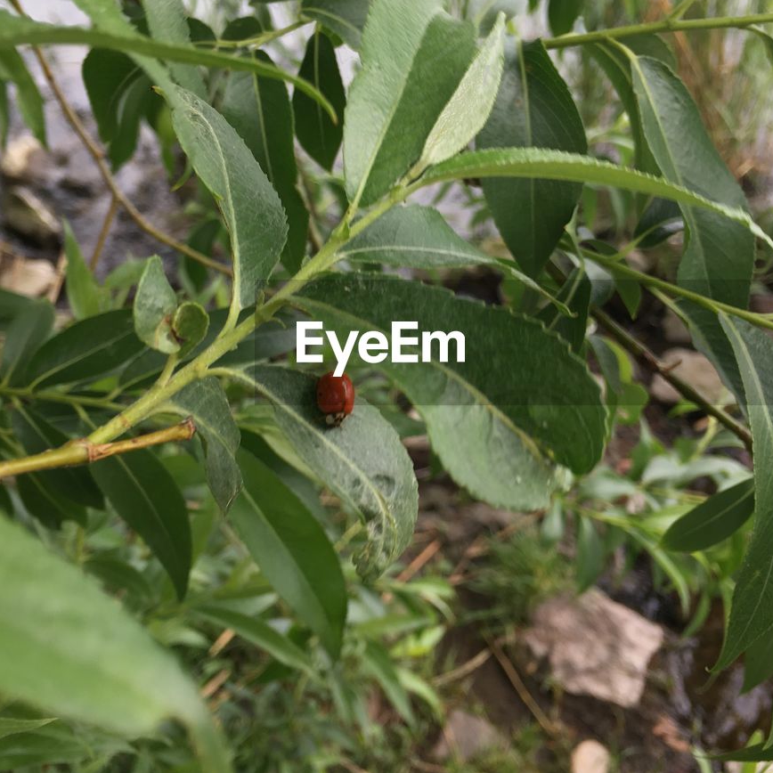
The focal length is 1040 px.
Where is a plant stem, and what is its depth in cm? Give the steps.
Position in the image: (671, 375)
Opposite edges: (591, 310), (752, 443)
Size in the image = √((752 − 591)² + (443 − 310)²) = 209 px
Actual size ≈ 5.1 cm
Distance = focal length × actual size / size in the image = 1040 × 5.1 / 209 = 25.4 cm
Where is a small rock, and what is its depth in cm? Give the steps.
Position in the image: (594, 646)
Opposite edges: (533, 617), (646, 671)
Size in the image = √((646 − 533)² + (671 − 617)²) = 125 px
Actual size ≈ 9.0 cm
Distance = focal length × actual size / size in the image = 1040 × 9.0 / 125 = 74.9 cm
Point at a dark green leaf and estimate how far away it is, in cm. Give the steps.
Position in the image: (532, 126)
Opposite edges: (532, 44), (532, 276)
Size in the image = 276 − 44 = 232 px
Actual size ≈ 4.9 cm
Distance = focal length × actual size / size in the image = 1040 × 4.9 / 232 = 22.0 cm
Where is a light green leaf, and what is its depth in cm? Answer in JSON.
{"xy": [578, 172], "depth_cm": 15.2}
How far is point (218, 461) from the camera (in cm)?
16.8
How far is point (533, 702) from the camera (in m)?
0.723
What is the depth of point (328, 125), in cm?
26.8
